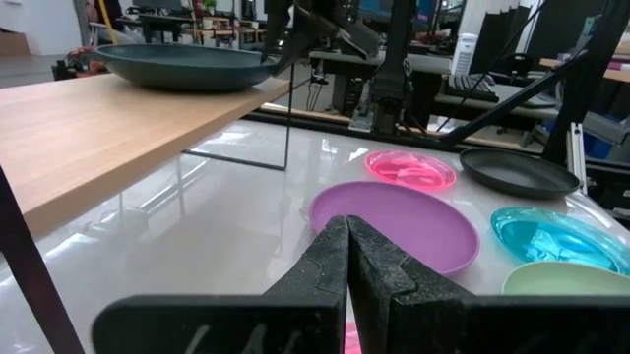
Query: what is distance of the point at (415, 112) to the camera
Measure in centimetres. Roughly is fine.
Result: ~100 centimetres
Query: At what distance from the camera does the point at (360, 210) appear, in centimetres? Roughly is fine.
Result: ~44 centimetres
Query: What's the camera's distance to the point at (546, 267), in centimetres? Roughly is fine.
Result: ~33 centimetres
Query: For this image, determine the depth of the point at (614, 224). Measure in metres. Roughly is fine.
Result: ~0.47 metres
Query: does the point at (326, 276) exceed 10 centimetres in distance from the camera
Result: no
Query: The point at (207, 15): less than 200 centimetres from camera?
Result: no
